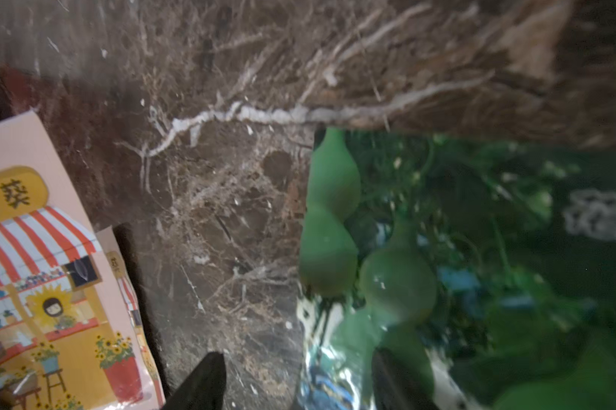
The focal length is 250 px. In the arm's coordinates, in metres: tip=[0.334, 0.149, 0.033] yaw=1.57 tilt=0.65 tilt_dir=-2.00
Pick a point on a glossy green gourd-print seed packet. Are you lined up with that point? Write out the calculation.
Glossy green gourd-print seed packet: at (487, 264)
Where the gripper would land if it went straight down: (321, 340)
Gap right in the picture ≈ 0.052 m
Gap up in the picture ≈ 0.043 m
Picture right, in the arm's axes = (cos(yaw), sin(yaw)) = (cos(1.57), sin(1.57)) = (0.001, 1.000)
Picture up, in the arm's axes = (-sin(yaw), cos(yaw)) = (-1.000, 0.001)
Move = gap right * picture right + gap up * picture up = 0.052 * (0.001, 1.000) + 0.043 * (-1.000, 0.001) = (-0.043, 0.052) m
New position = tip + move = (0.334, 0.149) + (-0.043, 0.052) = (0.291, 0.201) m
Distance to move = sqrt((-0.043)^2 + 0.052^2) = 0.067 m
Lined up (within 0.02 m)? 0.067 >= 0.02, so no
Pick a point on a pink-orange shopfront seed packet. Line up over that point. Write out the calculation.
Pink-orange shopfront seed packet: at (41, 331)
Where the gripper would land if it went straight down: (321, 340)
Gap right in the picture ≈ -0.147 m
Gap up in the picture ≈ -0.020 m, ignoring height (the point only appears above the landing spot because of the viewpoint)
Picture right, in the arm's axes = (cos(yaw), sin(yaw)) = (cos(1.57), sin(1.57)) = (0.001, 1.000)
Picture up, in the arm's axes = (-sin(yaw), cos(yaw)) = (-1.000, 0.001)
Move = gap right * picture right + gap up * picture up = -0.147 * (0.001, 1.000) + (-0.020) * (-1.000, 0.001) = (0.020, -0.147) m
New position = tip + move = (0.334, 0.149) + (0.020, -0.147) = (0.354, 0.002) m
Distance to move = sqrt(0.020^2 + (-0.147)^2) = 0.148 m
Lined up before the move (within 0.02 m)? 0.148 >= 0.02, so no
